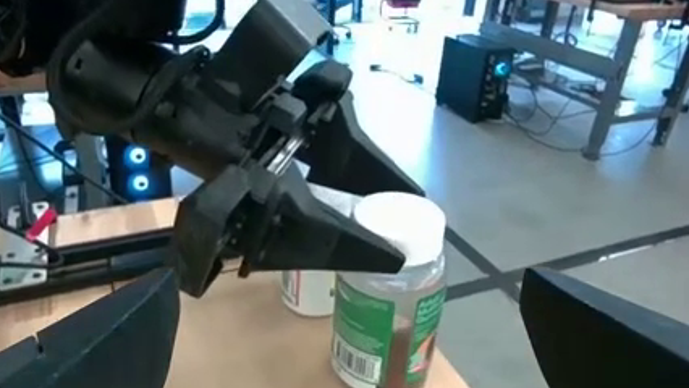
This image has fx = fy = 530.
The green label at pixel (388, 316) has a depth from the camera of 28 centimeters.
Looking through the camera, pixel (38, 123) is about 267 centimeters away.
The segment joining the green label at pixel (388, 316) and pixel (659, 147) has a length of 351 centimeters.
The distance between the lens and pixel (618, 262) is 216 centimeters.
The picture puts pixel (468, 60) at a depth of 337 centimeters.
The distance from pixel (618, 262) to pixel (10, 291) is 218 centimeters.
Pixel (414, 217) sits 28 centimeters from the camera.
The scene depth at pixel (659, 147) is 324 centimeters.
